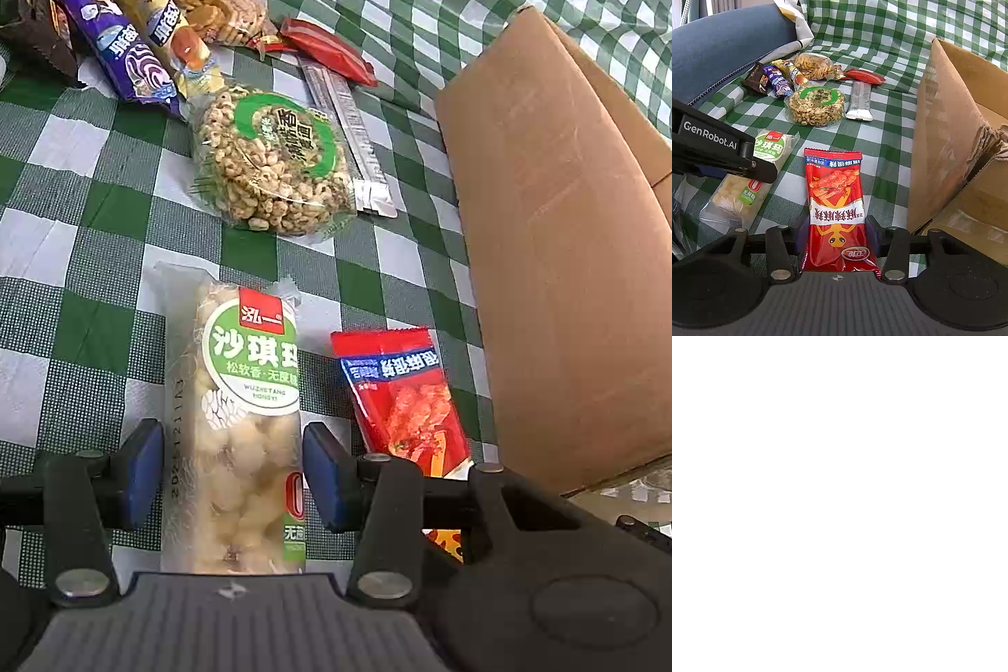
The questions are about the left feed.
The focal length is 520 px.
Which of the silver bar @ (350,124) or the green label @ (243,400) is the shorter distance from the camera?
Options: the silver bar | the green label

the green label

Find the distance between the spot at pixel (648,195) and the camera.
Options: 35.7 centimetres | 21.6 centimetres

21.6 centimetres

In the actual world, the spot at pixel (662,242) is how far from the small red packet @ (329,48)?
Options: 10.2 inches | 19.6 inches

10.2 inches

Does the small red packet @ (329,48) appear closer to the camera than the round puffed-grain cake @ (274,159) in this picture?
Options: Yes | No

No

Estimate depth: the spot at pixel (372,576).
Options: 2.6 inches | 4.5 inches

2.6 inches

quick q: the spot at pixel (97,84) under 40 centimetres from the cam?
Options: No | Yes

Yes

